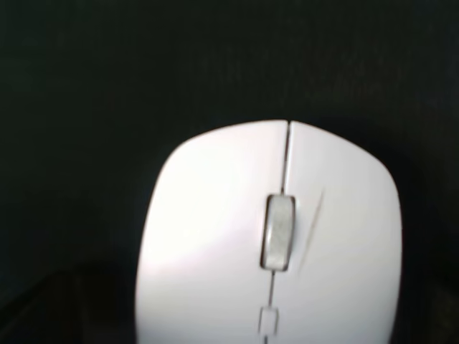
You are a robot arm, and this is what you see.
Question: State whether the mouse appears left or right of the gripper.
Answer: right

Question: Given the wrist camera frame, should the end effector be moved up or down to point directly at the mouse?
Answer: up

